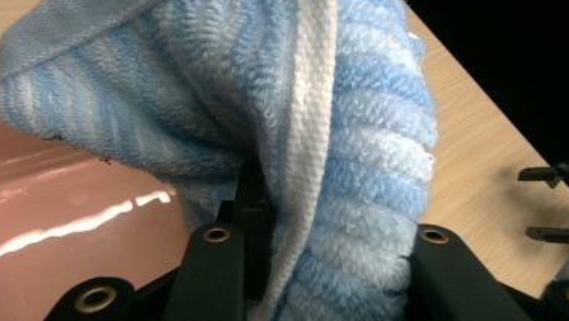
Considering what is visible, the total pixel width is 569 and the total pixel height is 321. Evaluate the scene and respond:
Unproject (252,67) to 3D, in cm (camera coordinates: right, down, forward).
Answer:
(-0.7, -2.1, 7.4)

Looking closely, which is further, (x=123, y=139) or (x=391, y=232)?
(x=123, y=139)

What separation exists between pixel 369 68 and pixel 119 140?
0.07 meters

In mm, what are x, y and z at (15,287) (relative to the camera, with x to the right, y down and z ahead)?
(-195, 92, 230)

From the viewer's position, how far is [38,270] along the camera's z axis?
241mm

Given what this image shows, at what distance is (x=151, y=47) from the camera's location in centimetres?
8.7

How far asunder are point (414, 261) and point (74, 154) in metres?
0.31

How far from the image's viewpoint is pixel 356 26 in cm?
7.3

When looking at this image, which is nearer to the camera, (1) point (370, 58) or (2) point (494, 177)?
(1) point (370, 58)

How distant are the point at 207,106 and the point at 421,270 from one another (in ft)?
0.22

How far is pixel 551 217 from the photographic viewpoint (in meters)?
0.47

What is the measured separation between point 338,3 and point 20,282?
0.945 feet

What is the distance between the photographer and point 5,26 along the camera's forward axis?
337 millimetres

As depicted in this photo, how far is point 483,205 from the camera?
439 millimetres

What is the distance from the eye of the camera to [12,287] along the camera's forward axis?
0.752 feet

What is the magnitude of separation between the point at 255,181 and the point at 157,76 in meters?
0.04

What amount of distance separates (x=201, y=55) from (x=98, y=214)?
0.25m

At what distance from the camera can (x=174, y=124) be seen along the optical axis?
0.10 metres

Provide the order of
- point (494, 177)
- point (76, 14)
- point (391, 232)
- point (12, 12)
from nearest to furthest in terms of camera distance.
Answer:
point (391, 232)
point (76, 14)
point (12, 12)
point (494, 177)

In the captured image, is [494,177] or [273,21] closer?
[273,21]

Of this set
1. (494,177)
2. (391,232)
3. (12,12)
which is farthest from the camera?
(494,177)

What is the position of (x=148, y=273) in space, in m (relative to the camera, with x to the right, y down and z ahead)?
(-0.114, 0.095, 0.269)

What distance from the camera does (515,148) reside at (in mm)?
524
